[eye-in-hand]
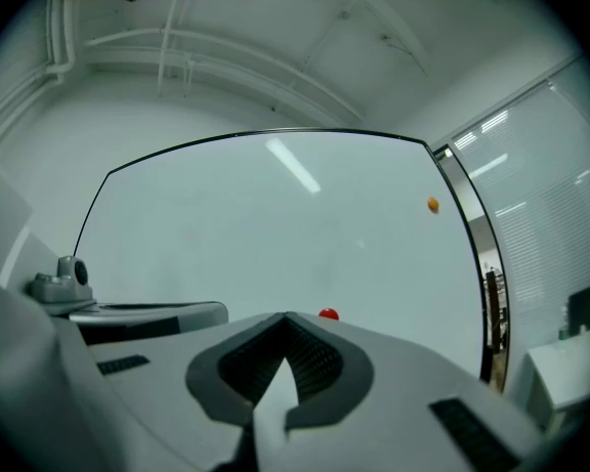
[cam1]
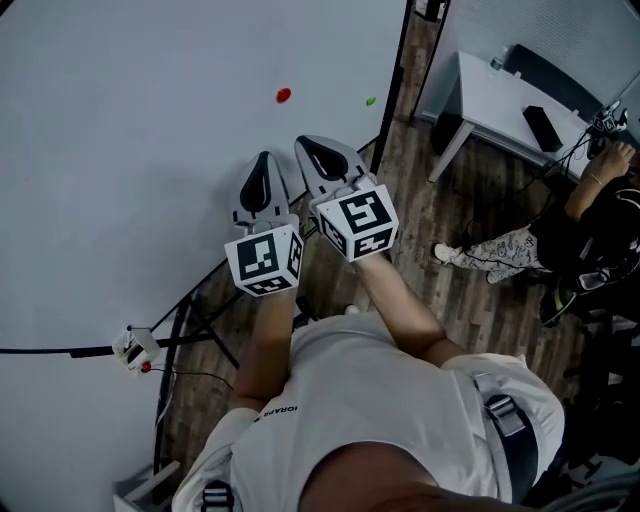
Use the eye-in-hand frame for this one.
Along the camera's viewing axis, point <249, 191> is 11.2 inches out.
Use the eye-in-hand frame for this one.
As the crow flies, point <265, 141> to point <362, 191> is 10.2 inches.
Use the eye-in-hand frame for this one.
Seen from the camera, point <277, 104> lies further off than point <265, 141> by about 51.3 inches.
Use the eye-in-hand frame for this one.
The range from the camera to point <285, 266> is 9.1 inches.
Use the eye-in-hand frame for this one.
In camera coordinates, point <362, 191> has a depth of 11.1 inches.
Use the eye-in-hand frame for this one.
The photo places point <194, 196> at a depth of 11.2 inches.
